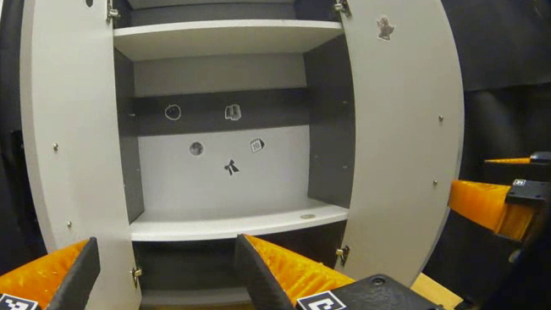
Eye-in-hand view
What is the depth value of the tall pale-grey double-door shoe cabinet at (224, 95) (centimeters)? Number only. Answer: 63
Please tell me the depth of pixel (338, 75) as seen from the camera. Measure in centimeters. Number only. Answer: 51
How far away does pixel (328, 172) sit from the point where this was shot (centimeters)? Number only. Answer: 60
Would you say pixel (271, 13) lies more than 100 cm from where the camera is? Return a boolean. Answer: False
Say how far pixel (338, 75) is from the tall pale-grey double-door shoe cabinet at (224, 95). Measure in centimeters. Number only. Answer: 28
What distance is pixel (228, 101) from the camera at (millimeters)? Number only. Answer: 639
